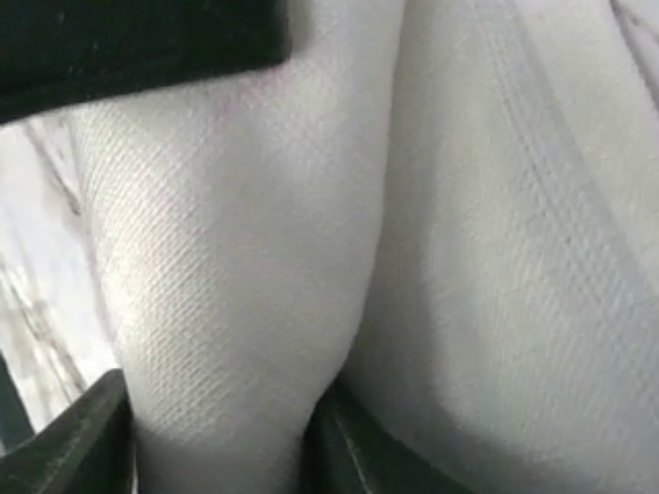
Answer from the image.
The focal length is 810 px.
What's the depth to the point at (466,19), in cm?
10.6cm.
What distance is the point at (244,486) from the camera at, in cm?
12.1cm.
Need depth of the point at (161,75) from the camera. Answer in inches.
3.6in.
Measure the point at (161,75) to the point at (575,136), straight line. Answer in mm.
48mm.
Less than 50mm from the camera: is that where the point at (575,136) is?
Nope.
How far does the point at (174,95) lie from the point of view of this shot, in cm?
10.2cm.
